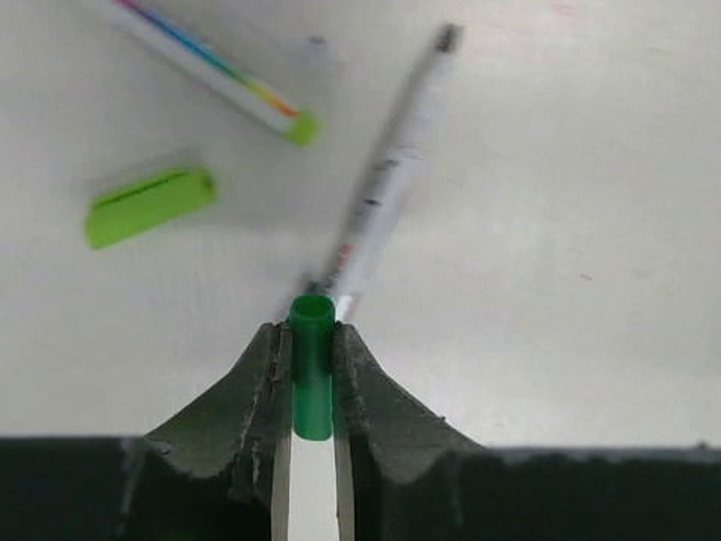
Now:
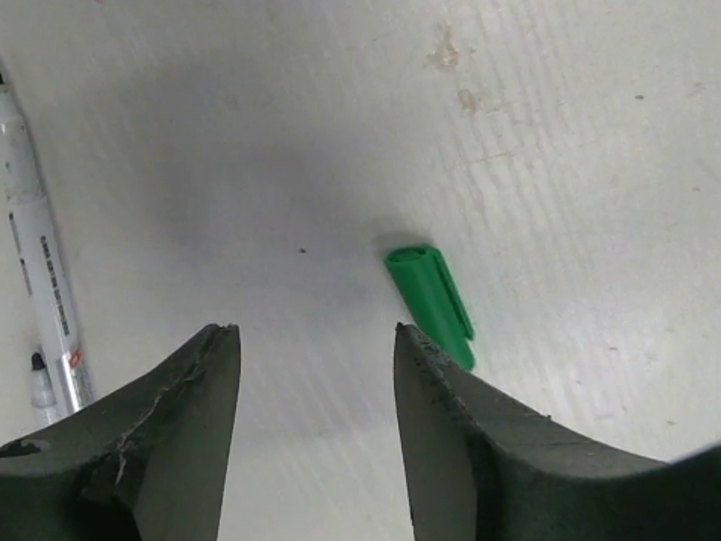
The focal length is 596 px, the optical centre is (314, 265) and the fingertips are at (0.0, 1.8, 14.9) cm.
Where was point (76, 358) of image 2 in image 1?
[356, 301]
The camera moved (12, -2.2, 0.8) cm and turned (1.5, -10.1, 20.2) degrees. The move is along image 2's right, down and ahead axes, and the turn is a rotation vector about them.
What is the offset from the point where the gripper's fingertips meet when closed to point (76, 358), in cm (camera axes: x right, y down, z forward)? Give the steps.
Same point in image 1: (356, 301)
Lens distortion: small
Without the rotation = (356, 301) rotated by (-1.5, 10.1, -20.2) degrees = (475, 282)
Shift in x = 475 - 76 = 399 px
Pixels from centre = 475 - 314 = 161 px
Depth = (focal length * move right - pixels from centre * move ahead) / shift = (596 * 12 - 161 * 0.8) / 399 = (7152 - 128.8) / 399 = 7023.2 / 399 = 17.6 cm
Right of the camera = (x - centre x) * depth / focal length = (76 - 314) * 17.6 / 596 = -7.0 cm
Down from the camera = (y - centre y) * depth / focal length = (358 - 265) * 17.6 / 596 = 2.7 cm
From the fingertips = (right, down, depth) - fingertips = (-7.0, 2.7, 17.6) - (0.0, 1.8, 14.9) = (-7.0, 0.9, 2.7) cm
If I closed now, would that point be between the fingertips? no
